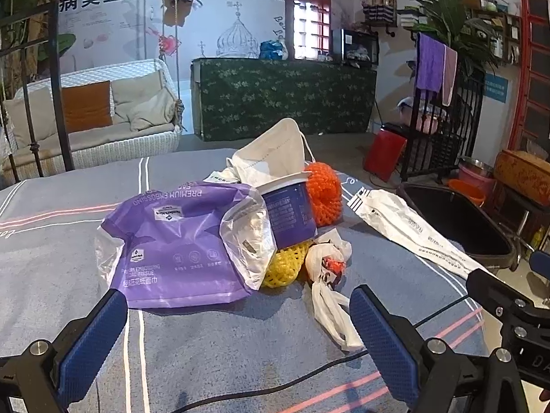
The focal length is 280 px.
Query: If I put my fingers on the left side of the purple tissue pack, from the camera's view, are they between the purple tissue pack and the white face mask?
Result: No
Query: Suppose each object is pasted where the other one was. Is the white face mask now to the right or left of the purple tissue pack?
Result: Left
